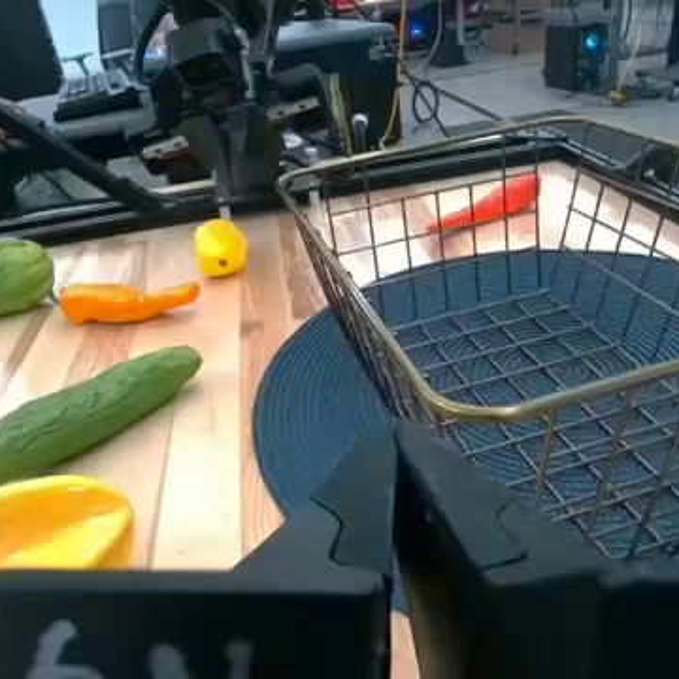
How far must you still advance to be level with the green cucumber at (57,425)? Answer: Approximately 224 mm.
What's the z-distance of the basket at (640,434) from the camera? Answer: Approximately 326 mm.
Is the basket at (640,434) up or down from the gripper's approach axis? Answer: Down.
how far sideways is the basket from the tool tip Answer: Right 155 mm.
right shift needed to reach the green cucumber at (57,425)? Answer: No.
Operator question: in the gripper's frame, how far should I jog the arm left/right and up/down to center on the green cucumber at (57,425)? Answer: Left 174 mm, down 116 mm.
